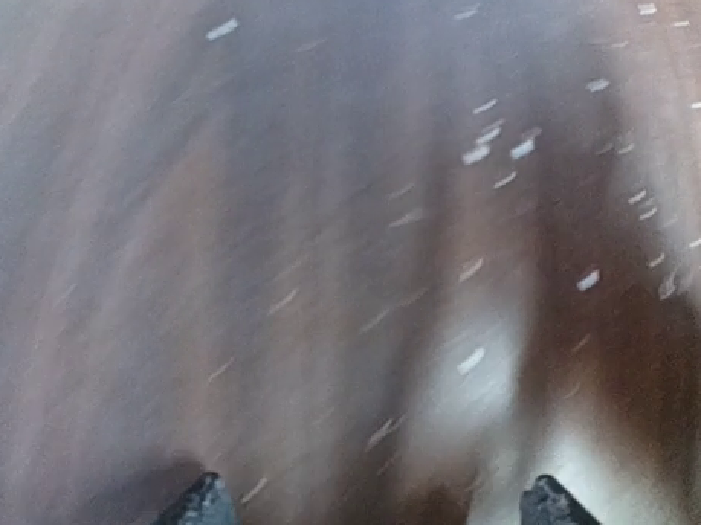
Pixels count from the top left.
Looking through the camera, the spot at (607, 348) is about 12.5 centimetres away.
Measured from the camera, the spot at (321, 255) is 11.9 centimetres away.
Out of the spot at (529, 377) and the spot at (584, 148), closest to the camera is the spot at (529, 377).
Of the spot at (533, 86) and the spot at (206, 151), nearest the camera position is the spot at (206, 151).
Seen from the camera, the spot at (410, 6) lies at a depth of 14.4 centimetres.
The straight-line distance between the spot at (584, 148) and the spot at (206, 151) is 10.7 centimetres.
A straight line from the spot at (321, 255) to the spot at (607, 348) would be 7.9 centimetres long.
